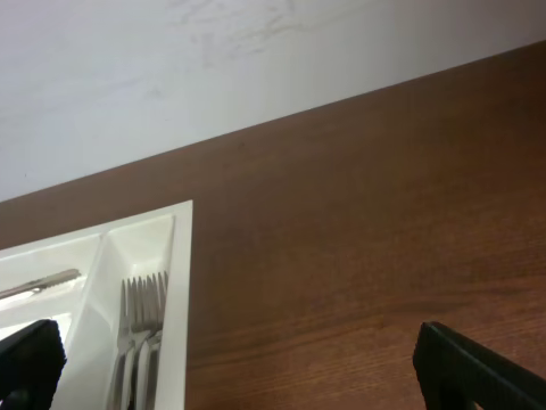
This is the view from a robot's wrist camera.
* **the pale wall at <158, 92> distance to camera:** 0.558m.
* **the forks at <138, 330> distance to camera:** 0.306m.
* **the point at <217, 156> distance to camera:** 0.556m.
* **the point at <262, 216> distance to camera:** 0.413m.
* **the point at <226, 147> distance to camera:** 0.574m.
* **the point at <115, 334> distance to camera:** 0.308m.
